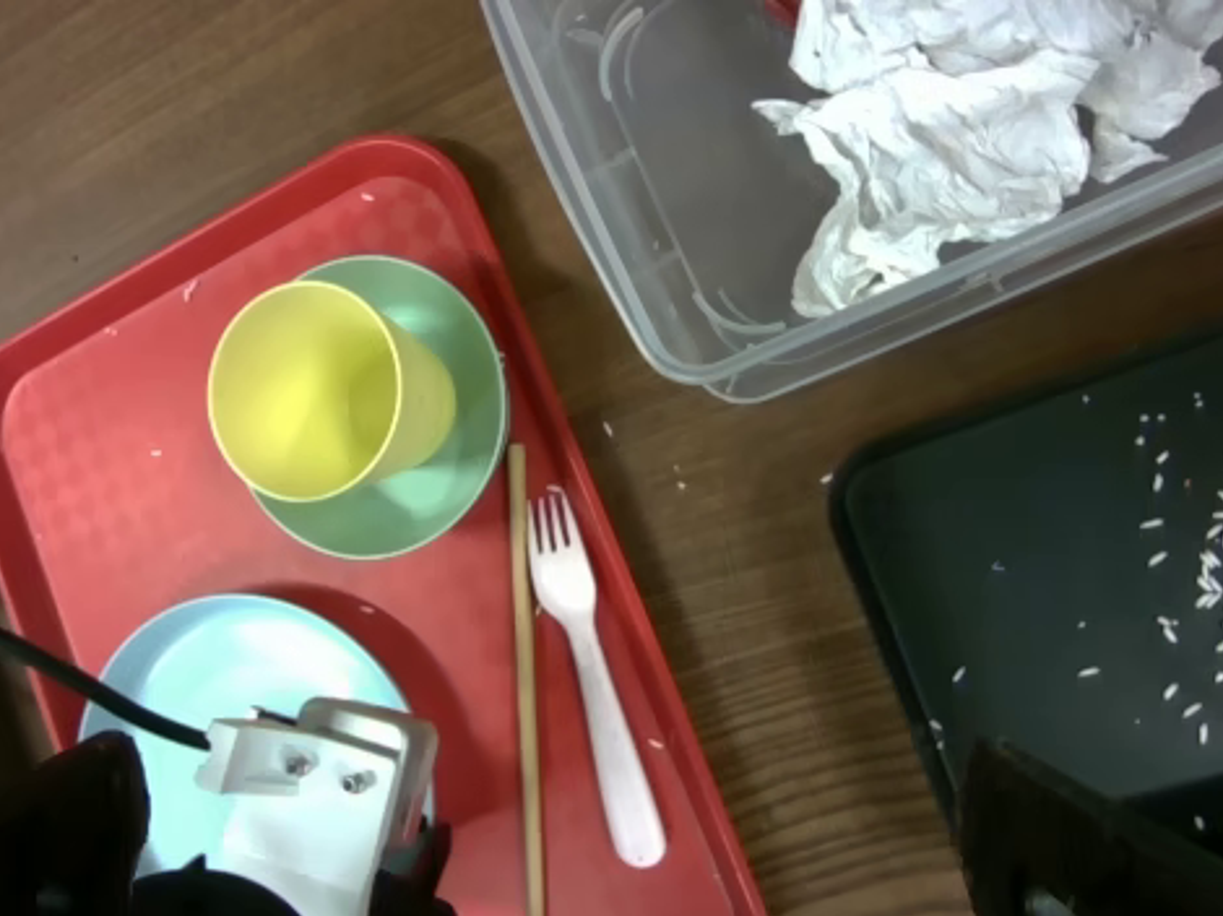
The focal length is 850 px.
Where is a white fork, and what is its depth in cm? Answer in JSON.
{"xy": [565, 586], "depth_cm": 35.2}
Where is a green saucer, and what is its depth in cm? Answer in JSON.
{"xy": [391, 516], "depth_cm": 34.1}
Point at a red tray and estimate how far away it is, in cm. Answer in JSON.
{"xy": [126, 529], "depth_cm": 41.7}
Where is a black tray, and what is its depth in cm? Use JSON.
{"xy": [992, 506], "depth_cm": 32.0}
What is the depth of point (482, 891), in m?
0.372
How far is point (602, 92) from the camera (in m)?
0.352
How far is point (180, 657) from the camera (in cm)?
40.7
